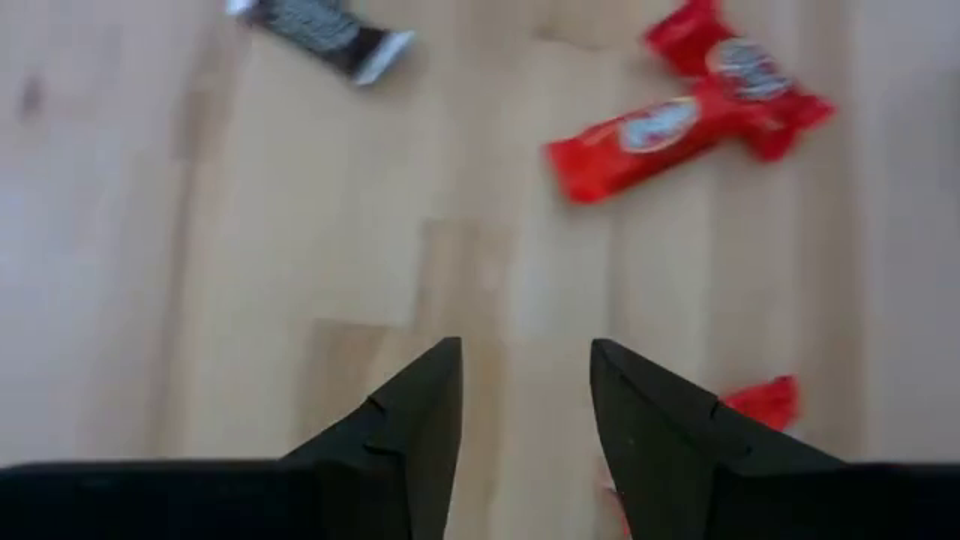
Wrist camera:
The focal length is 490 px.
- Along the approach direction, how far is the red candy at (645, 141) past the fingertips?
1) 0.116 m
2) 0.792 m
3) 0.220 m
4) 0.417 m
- 1
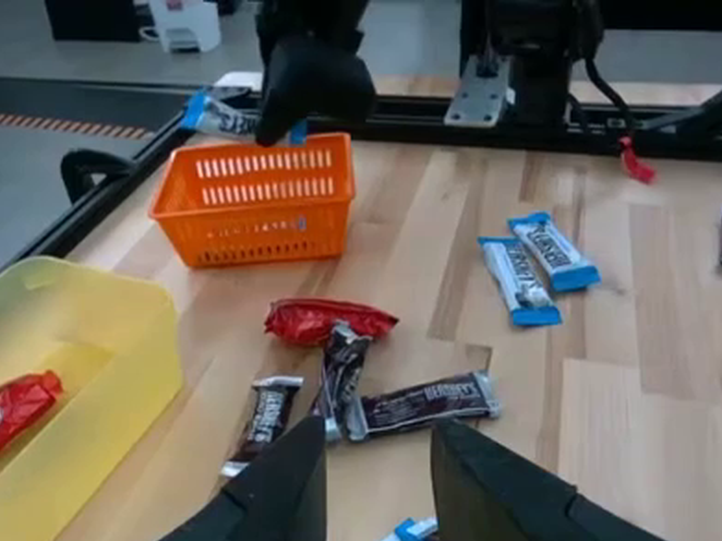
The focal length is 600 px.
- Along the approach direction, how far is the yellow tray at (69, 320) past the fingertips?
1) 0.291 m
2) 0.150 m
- 1
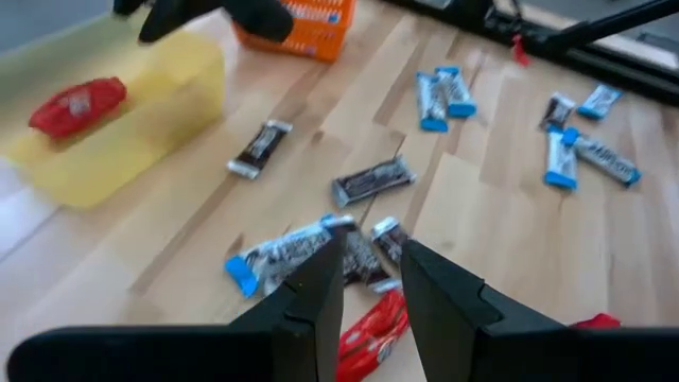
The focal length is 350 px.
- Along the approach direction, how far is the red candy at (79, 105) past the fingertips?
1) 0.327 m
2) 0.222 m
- 2
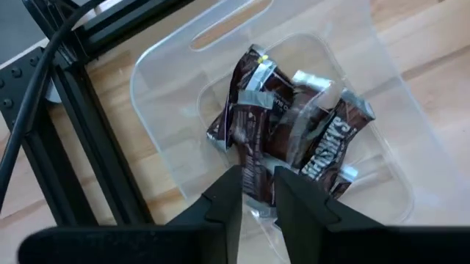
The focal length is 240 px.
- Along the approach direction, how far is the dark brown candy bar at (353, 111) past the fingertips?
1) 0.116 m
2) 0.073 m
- 2
